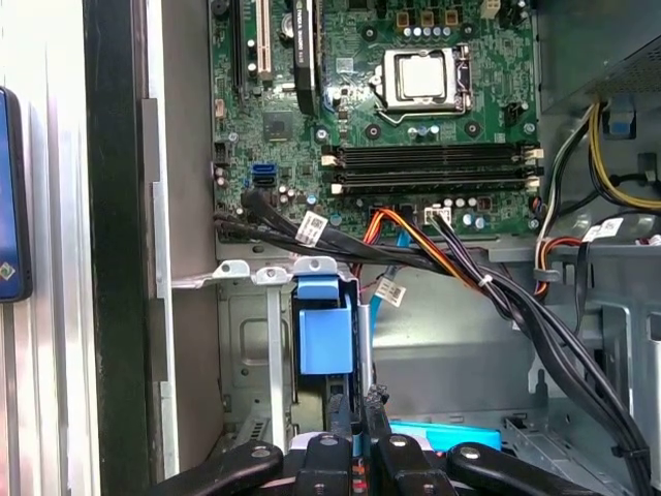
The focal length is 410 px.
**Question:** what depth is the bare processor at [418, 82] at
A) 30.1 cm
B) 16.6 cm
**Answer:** A)

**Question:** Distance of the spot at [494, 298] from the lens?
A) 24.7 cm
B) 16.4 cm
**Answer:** A)

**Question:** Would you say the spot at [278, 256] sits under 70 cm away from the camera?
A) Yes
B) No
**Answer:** A)

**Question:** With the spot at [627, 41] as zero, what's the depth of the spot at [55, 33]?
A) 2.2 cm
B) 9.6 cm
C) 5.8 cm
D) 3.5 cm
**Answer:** B)

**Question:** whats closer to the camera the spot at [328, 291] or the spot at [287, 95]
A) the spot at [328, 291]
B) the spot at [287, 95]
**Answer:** A)

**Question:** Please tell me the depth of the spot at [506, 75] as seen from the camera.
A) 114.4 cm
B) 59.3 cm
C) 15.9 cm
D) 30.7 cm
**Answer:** D)

